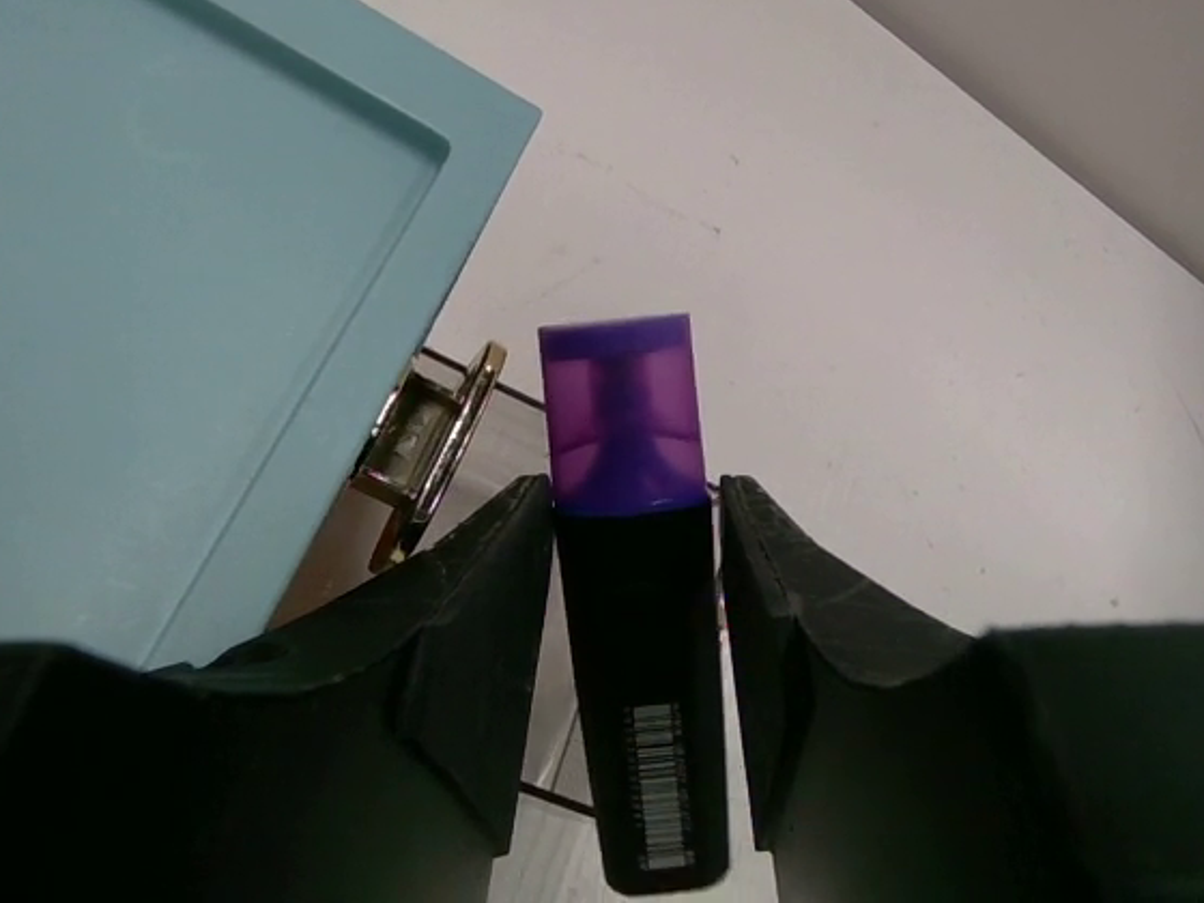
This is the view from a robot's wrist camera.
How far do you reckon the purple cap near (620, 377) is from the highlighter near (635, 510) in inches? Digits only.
0.9
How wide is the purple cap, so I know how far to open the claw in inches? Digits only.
1.0
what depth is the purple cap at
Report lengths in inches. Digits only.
5.4
